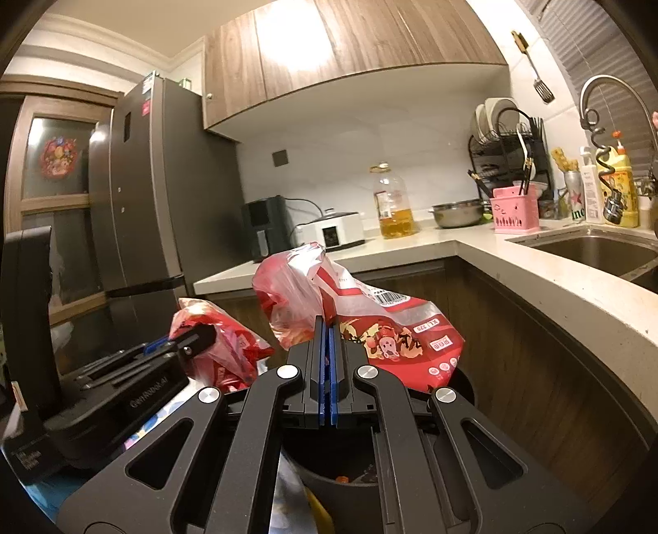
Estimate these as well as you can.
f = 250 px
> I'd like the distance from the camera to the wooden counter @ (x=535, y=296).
Depth: 25.0 cm.
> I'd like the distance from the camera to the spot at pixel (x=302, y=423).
Depth: 7.0 cm.
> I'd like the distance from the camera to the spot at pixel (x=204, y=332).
Depth: 15.4 cm.
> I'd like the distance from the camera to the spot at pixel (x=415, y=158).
Depth: 116.9 cm.
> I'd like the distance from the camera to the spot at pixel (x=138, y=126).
Depth: 72.7 cm.
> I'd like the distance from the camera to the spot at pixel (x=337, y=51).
Depth: 81.8 cm.
